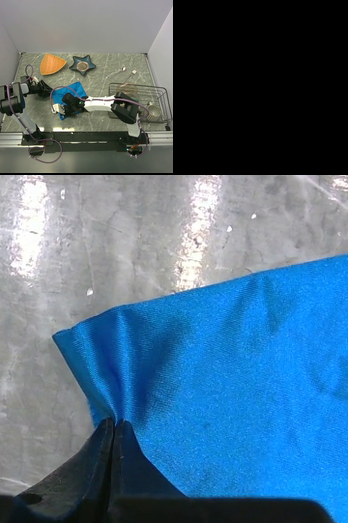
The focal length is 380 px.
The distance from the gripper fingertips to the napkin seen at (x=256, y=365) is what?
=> It measures 6.4cm.
